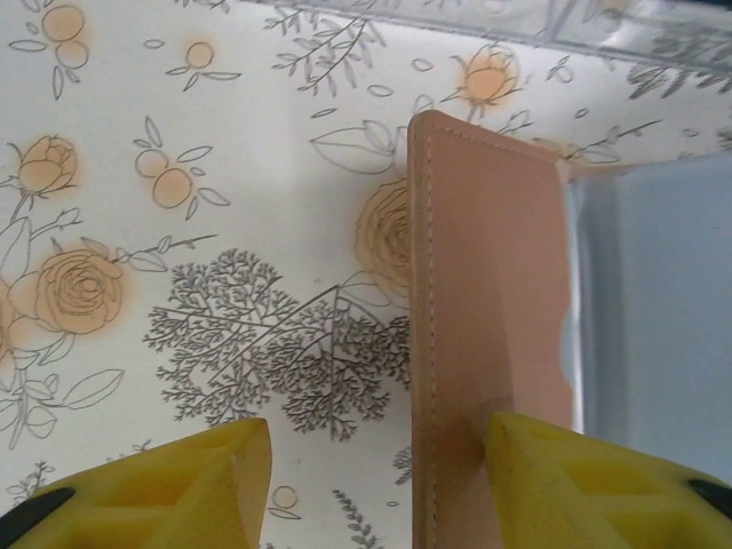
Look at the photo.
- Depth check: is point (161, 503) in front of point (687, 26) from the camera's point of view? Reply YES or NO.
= YES
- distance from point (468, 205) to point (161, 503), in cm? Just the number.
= 8.5
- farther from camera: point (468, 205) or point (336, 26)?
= point (336, 26)
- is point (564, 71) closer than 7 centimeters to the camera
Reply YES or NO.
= NO
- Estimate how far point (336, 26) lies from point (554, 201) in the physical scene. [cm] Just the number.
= 8.6
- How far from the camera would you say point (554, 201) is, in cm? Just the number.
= 13.1
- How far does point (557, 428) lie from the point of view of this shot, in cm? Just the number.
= 8.1
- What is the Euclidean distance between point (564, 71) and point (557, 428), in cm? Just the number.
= 11.4
